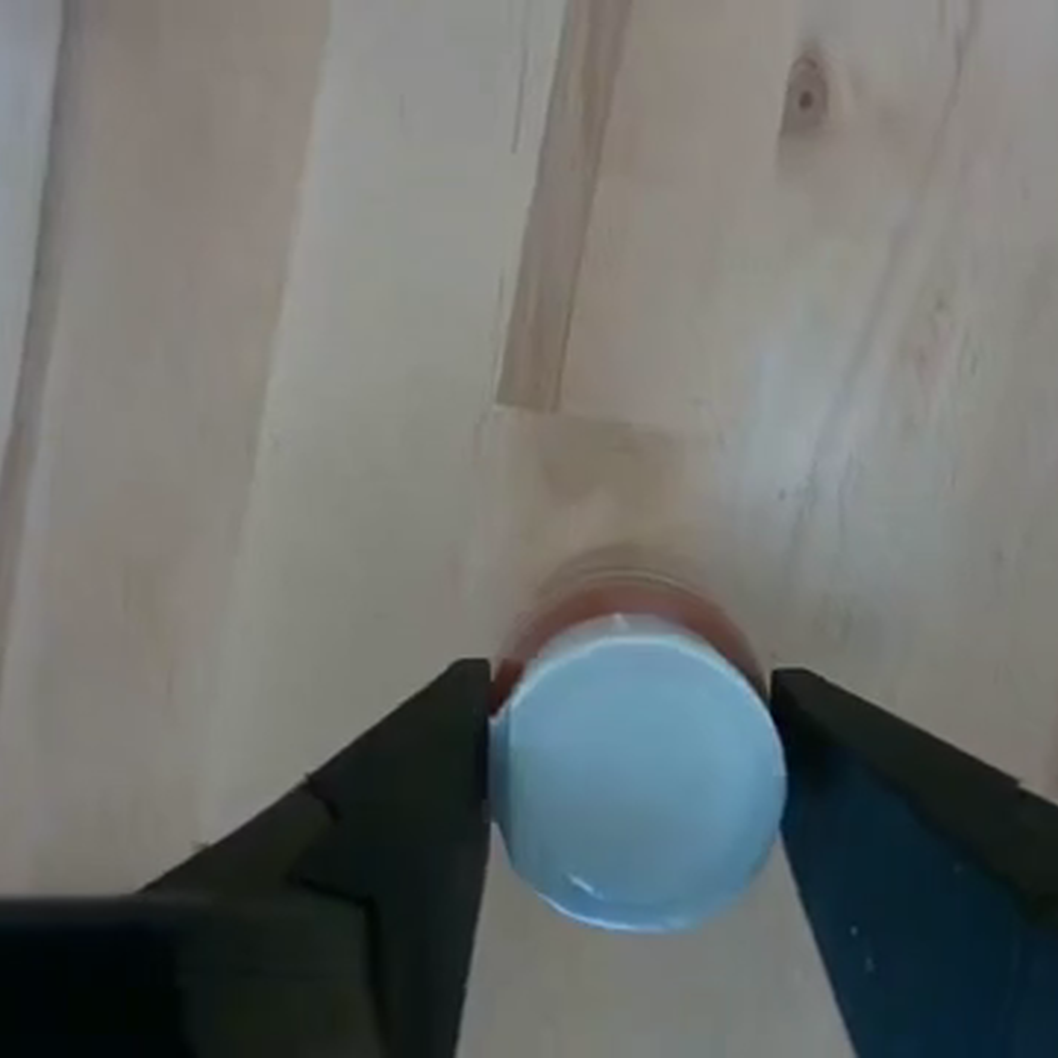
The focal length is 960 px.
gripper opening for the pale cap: 2.8 centimeters
